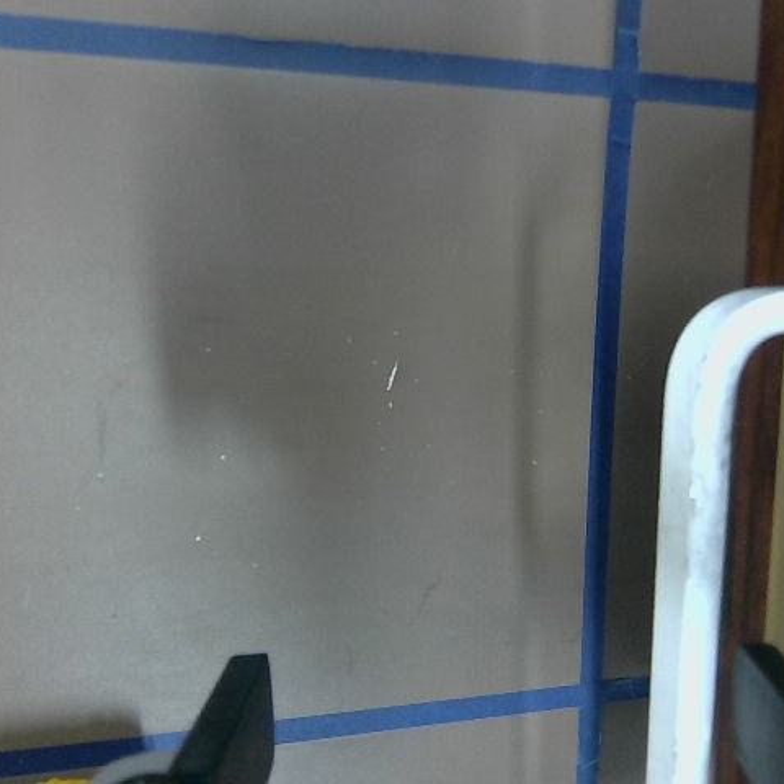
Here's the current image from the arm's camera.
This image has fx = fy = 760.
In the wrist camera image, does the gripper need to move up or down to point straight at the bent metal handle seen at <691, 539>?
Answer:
up
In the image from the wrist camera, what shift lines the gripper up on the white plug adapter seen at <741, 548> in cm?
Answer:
Not in the image.
